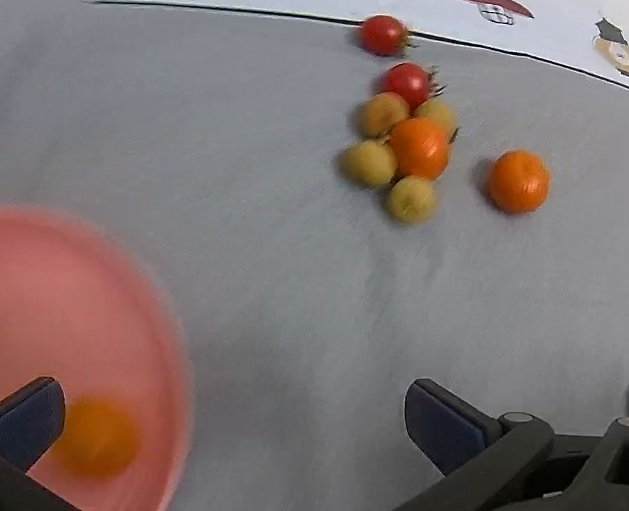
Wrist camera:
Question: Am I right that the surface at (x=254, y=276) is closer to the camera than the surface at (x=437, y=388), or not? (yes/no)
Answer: No

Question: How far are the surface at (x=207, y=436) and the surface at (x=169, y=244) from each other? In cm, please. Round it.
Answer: 10 centimetres

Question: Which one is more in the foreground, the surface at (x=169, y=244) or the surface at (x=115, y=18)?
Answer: The surface at (x=169, y=244)

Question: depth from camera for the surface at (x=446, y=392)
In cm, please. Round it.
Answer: 13 centimetres

